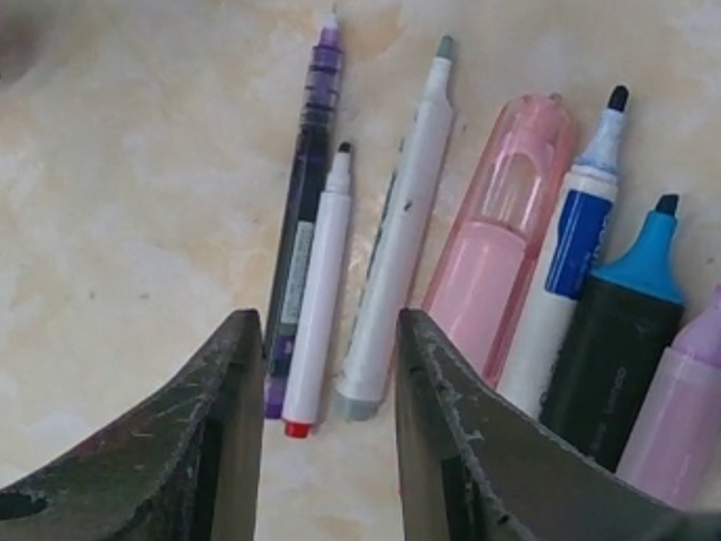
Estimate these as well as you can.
Can you tell how far the surface at (x=283, y=233) is from the camera?
Options: 16.5 cm | 26.7 cm
=> 26.7 cm
Can you tell how far the surface at (x=158, y=57) is from the camera?
Options: 11.3 cm | 17.9 cm | 28.5 cm
=> 28.5 cm
Can you tell how far the surface at (x=510, y=19) is from the camera?
Options: 4.8 cm | 25.8 cm | 14.7 cm | 8.4 cm
=> 25.8 cm
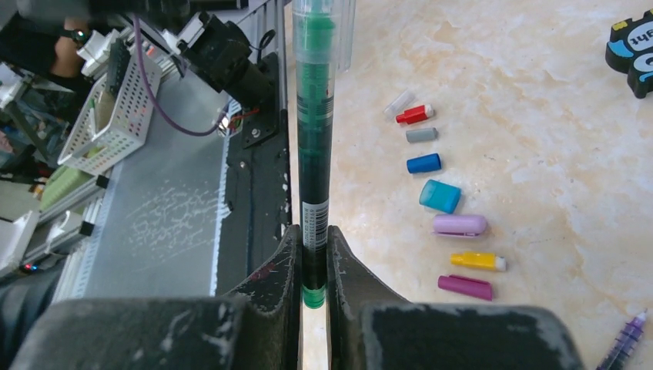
Can you tell how far the surface at (x=199, y=351) is from the camera?
Options: 3.1 cm | 2.0 cm
=> 3.1 cm
Can you tell how far the surface at (x=617, y=301) is from the camera?
Options: 51.9 cm | 33.8 cm | 14.3 cm | 21.9 cm
=> 21.9 cm
Can you tell how far the surface at (x=495, y=231) is from the camera?
Options: 41.6 cm | 28.0 cm
=> 28.0 cm
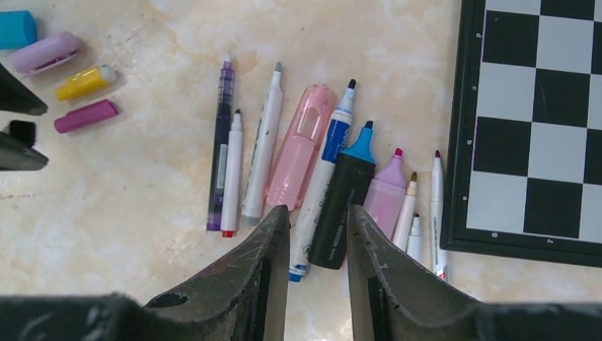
Can you tell how far the surface at (x=469, y=117) is from the camera?
Options: 3.0 cm | 6.3 cm | 13.2 cm | 27.5 cm
=> 27.5 cm
Can you tell how far the surface at (x=267, y=273) is from the camera?
Options: 9.6 cm | 15.0 cm
=> 9.6 cm
Can you tell how far the surface at (x=65, y=246) is from the camera?
Options: 67.9 cm | 31.3 cm
=> 31.3 cm
